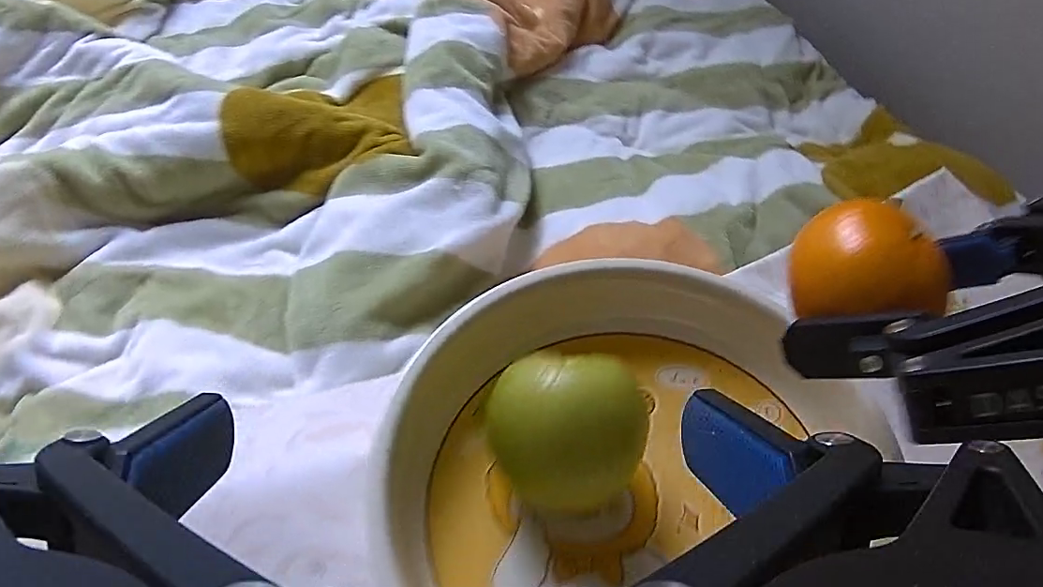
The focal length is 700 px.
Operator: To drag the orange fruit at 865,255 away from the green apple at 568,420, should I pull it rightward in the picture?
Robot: Yes
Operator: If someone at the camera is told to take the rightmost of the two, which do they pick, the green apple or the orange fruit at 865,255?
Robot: The orange fruit
